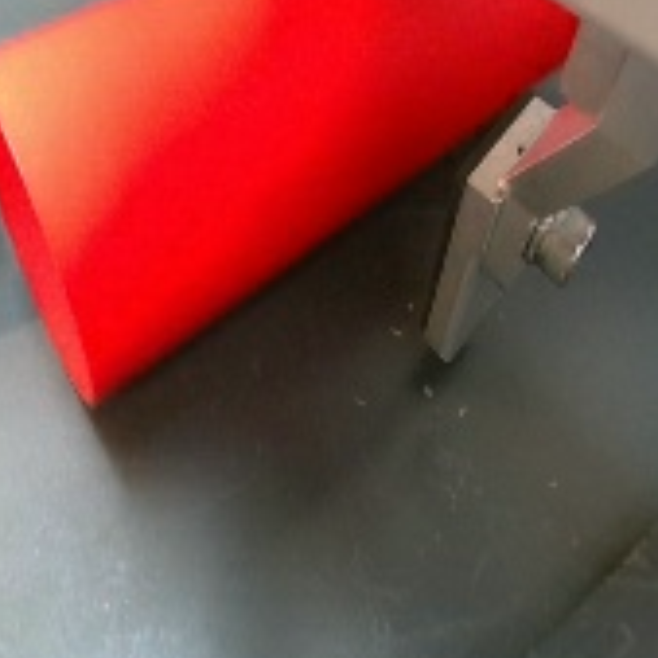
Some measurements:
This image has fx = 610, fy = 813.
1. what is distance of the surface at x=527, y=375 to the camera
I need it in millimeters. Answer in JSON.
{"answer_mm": 140}
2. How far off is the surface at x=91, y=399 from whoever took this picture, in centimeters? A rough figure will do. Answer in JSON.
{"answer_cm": 11}
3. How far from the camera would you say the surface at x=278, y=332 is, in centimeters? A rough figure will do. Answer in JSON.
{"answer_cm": 13}
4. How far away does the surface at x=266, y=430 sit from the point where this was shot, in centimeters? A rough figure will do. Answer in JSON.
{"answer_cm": 12}
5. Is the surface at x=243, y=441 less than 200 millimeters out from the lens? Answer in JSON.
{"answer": true}
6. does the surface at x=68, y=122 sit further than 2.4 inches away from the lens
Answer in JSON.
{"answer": true}
